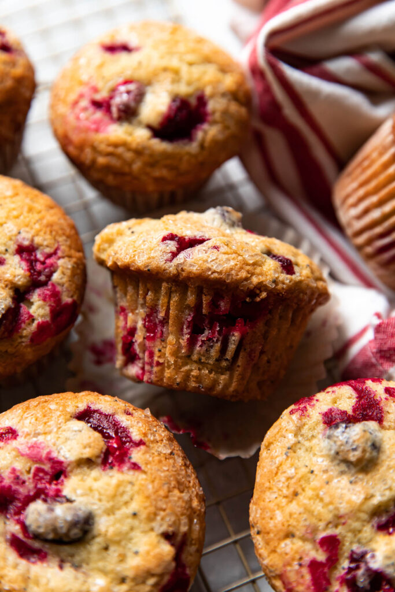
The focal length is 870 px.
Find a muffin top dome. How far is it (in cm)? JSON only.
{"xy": [211, 254], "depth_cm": 28.7}
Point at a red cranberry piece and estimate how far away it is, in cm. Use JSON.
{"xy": [112, 438], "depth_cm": 28.5}
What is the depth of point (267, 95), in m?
0.363
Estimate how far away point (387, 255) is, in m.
0.351
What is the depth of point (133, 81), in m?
0.338
